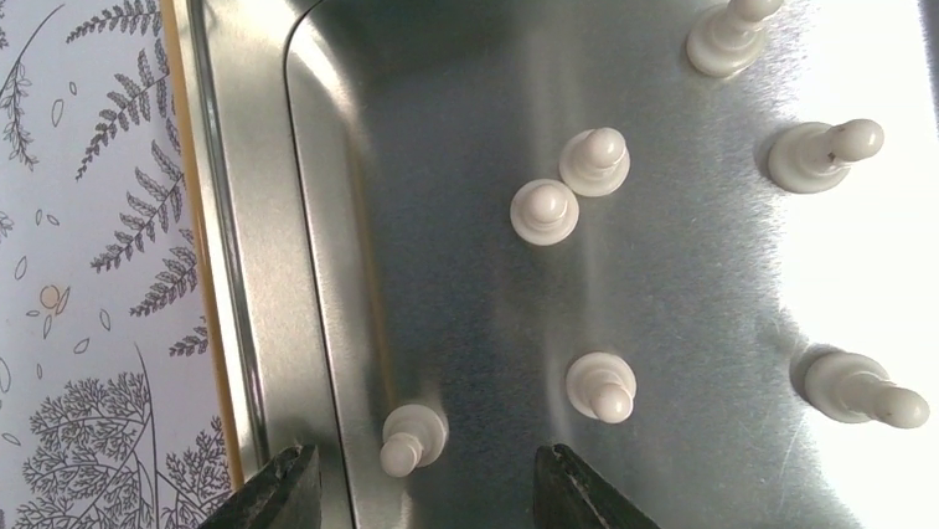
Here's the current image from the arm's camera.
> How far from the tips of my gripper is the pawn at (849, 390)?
9.2 cm
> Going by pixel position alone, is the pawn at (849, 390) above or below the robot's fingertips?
above
